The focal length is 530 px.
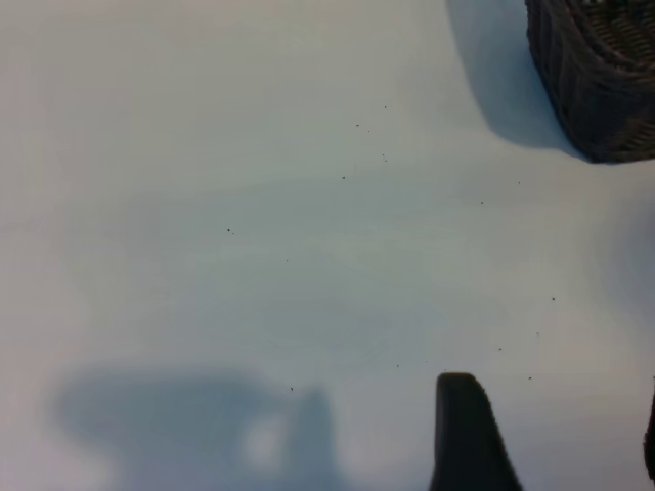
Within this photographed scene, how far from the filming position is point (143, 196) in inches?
17.03

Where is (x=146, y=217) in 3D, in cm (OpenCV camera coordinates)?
(-14.9, -1.2, 42.3)

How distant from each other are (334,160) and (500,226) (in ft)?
0.482

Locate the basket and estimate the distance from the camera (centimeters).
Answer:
(599, 83), 36.7 centimeters

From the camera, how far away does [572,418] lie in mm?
347

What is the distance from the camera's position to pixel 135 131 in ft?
1.529

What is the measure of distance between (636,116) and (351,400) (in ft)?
0.915

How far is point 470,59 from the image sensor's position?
507 mm

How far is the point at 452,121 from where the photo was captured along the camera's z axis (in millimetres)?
470

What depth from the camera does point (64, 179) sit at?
441 millimetres

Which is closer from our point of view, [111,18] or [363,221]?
[363,221]

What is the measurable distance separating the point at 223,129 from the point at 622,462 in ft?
1.272

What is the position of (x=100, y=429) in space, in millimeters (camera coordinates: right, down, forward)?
(-151, 128, 345)

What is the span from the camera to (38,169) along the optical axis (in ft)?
1.463

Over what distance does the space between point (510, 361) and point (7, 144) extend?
44.4cm

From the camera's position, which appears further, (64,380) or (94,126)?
(94,126)

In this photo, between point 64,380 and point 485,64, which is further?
point 485,64

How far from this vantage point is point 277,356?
0.367 metres
